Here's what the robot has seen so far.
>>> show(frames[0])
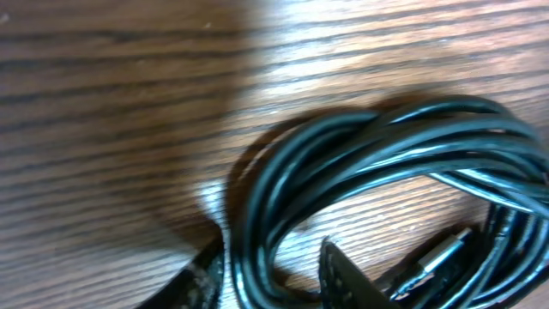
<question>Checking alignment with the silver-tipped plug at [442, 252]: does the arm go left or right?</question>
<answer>right</answer>
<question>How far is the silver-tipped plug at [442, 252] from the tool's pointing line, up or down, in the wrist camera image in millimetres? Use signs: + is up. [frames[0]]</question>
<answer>-24</answer>
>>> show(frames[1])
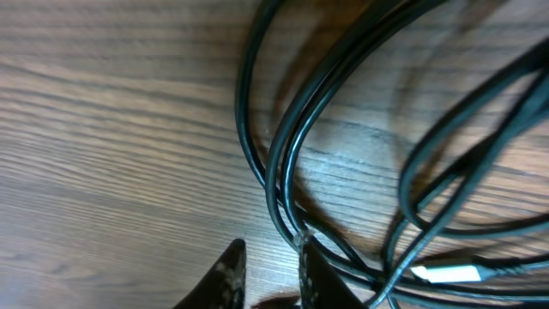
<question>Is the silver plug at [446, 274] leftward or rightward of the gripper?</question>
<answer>right</answer>
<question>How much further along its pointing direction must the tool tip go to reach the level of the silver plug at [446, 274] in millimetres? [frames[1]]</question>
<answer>23</answer>
